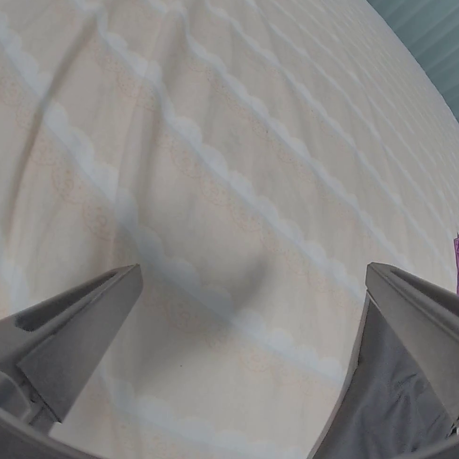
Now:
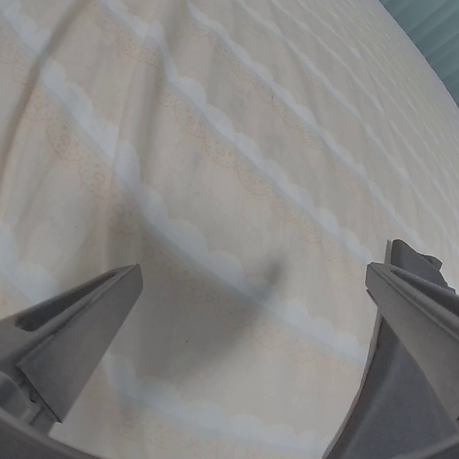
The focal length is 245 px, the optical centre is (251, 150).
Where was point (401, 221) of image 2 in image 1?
[392, 247]
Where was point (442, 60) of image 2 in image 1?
[443, 74]
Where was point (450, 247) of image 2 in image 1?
[442, 269]
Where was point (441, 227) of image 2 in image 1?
[433, 250]
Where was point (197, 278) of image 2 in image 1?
[190, 311]
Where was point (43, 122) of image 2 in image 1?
[48, 167]
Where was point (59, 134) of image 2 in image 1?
[63, 178]
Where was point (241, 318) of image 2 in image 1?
[230, 345]
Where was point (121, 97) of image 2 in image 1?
[121, 141]
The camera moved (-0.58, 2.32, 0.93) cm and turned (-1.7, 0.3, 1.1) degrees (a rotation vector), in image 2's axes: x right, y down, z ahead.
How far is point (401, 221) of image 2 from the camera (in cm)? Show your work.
Match in image 1: (392, 247)
Lens distortion: too large to triangulate
Depth by eye ≈ 25.1 cm
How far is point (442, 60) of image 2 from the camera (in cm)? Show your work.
Match in image 1: (443, 74)
Lens distortion: too large to triangulate
Depth by eye ≈ 120.0 cm
